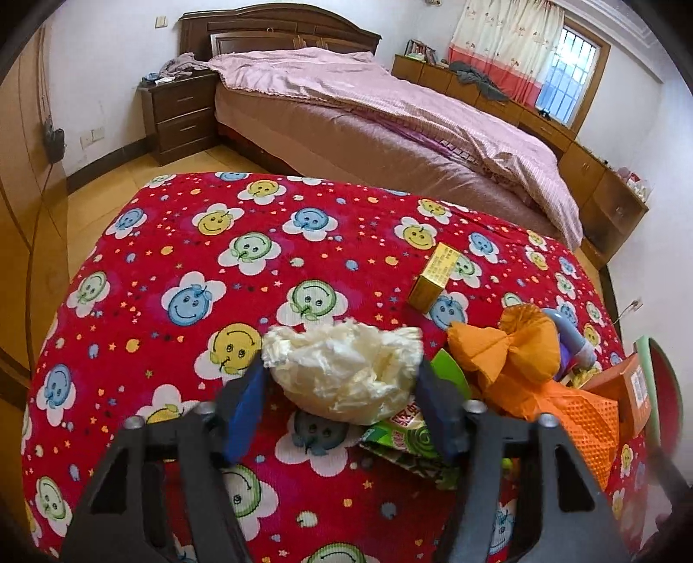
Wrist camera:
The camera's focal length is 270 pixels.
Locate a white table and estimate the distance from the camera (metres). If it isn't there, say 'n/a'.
n/a
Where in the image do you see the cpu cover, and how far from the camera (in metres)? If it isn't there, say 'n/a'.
n/a
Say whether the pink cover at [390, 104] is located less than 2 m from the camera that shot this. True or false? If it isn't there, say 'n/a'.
True.
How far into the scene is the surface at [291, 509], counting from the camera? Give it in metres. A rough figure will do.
0.08 m.
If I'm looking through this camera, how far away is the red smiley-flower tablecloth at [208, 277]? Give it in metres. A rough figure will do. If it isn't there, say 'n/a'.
0.15 m.
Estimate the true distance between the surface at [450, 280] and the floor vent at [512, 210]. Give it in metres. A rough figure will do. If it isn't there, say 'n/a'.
n/a
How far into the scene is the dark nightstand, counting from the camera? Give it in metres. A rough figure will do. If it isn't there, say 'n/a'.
1.05 m.
